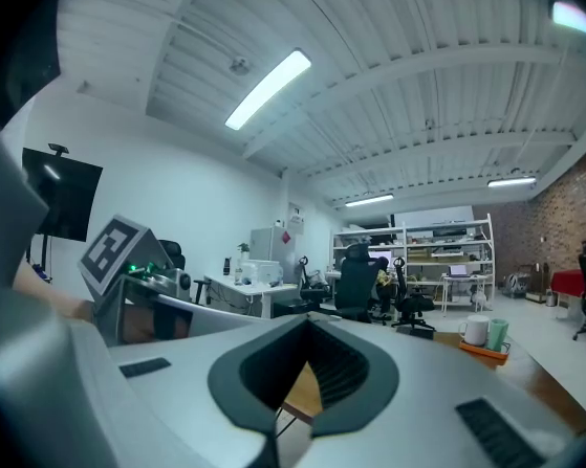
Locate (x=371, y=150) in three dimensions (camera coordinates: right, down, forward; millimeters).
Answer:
(1278, -1407, 2274)

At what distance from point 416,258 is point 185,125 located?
4.788 meters

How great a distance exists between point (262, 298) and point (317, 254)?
2.291 meters

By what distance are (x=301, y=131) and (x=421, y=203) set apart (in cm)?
328.0

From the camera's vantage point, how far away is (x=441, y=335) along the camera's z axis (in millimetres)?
417

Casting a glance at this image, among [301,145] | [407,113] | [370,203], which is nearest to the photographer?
[407,113]

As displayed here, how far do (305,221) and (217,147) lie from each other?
2126 mm

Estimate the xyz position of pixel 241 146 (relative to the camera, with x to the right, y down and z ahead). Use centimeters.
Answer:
(-89.3, -149.6, 248.4)

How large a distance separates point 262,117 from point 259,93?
0.793 meters

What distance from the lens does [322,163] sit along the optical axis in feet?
9.434

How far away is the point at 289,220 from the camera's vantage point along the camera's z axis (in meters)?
2.983

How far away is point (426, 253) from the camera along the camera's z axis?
2.615m

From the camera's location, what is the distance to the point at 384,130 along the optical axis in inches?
71.07

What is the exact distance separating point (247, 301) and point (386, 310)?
7.128 feet

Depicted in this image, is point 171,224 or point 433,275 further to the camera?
point 433,275

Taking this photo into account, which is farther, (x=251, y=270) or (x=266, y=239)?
(x=266, y=239)

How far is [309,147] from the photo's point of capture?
2.445m

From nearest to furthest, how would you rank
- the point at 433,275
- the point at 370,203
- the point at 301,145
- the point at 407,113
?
the point at 407,113 < the point at 301,145 < the point at 433,275 < the point at 370,203

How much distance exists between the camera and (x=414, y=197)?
3244 millimetres

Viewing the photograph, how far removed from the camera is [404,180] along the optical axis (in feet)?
9.748

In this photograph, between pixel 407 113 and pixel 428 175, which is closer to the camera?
pixel 407 113

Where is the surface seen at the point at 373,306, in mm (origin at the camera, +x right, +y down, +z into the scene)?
(1373, 1253, 2379)

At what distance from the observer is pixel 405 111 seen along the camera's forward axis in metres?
1.401
